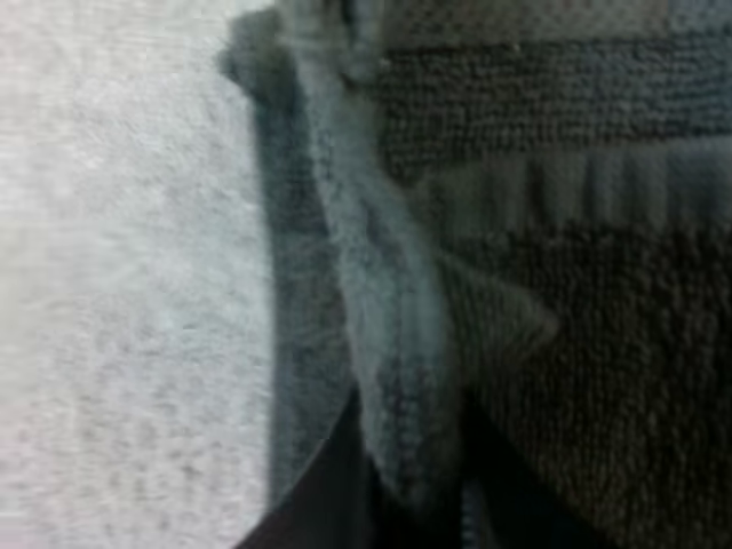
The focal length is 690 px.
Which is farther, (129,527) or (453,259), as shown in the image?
(129,527)

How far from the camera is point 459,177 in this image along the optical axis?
0.131 m

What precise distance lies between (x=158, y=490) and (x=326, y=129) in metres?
0.111

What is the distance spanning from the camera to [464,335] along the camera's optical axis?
12.9 centimetres

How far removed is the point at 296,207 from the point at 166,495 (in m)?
0.093

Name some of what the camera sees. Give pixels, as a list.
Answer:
- cloth (390,344)

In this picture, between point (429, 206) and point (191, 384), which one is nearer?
point (429, 206)

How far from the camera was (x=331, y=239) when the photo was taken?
13.7 cm

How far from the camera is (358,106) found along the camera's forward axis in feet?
0.437

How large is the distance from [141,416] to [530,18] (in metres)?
0.137

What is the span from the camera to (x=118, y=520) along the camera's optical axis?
7.89 inches

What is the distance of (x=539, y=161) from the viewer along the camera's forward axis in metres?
0.127

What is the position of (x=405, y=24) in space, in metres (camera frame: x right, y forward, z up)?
(0.006, 0.129, 0.048)

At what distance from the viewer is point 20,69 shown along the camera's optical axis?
0.182m

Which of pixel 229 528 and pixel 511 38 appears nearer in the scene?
pixel 511 38

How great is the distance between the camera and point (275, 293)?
0.494 ft

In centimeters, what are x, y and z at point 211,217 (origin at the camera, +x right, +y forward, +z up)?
(-3.9, 16.5, 1.6)

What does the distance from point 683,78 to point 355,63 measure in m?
0.058
